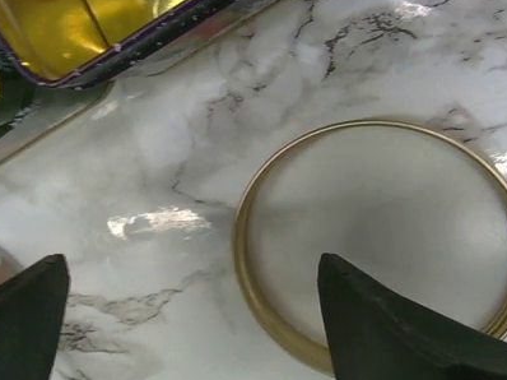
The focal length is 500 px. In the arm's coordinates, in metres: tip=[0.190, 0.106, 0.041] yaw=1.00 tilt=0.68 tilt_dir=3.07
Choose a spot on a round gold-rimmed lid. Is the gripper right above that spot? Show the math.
Round gold-rimmed lid: at (459, 200)
Spot straight below the gripper: (225, 236)
Offset right in the picture ≈ 0.073 m
Offset up in the picture ≈ 0.020 m
Picture right, in the arm's axes = (cos(yaw), sin(yaw)) = (cos(1.00), sin(1.00)) = (0.540, 0.841)
Picture up, in the arm's axes = (-sin(yaw), cos(yaw)) = (-0.841, 0.540)
Move = offset right × picture right + offset up × picture up = 0.073 × (0.540, 0.841) + 0.020 × (-0.841, 0.540) = (0.023, 0.072) m
Goal = tip + move = (0.190, 0.106) + (0.023, 0.072) = (0.213, 0.178) m
Distance to move = √(0.023² + 0.072²) = 0.076 m
Lined up (within 0.02 m)? 0.076 ≥ 0.02, so no
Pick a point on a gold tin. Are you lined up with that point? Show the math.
Gold tin: at (301, 346)
Spot straight below the gripper: (225, 236)
Offset right in the picture ≈ 0.029 m
Offset up in the picture ≈ -0.037 m
Picture right, in the arm's axes = (cos(yaw), sin(yaw)) = (cos(1.00), sin(1.00)) = (0.540, 0.841)
Picture up, in the arm's axes = (-sin(yaw), cos(yaw)) = (-0.841, 0.540)
Move = offset right × picture right + offset up × picture up = 0.029 × (0.540, 0.841) + (-0.037) × (-0.841, 0.540) = (0.047, 0.004) m
Goal = tip + move = (0.190, 0.106) + (0.047, 0.004) = (0.237, 0.110) m
Distance to move = √(0.047² + 0.004²) = 0.047 m
Lined up (within 0.02 m)? 0.047 ≥ 0.02, so no
